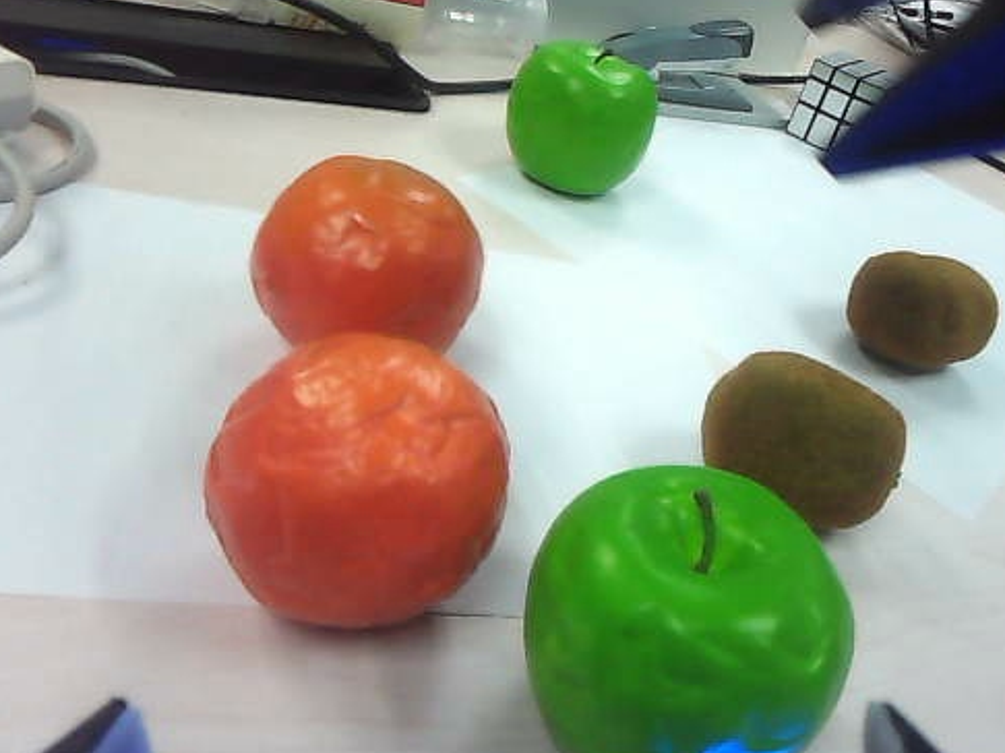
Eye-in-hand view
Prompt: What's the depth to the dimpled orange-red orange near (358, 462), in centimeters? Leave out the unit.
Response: 22.6

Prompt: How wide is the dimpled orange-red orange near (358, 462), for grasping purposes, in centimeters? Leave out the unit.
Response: 7.5

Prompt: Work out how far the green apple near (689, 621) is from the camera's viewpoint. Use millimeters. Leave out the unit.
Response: 205

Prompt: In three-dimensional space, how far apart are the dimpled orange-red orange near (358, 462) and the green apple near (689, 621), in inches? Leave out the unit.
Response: 3.4

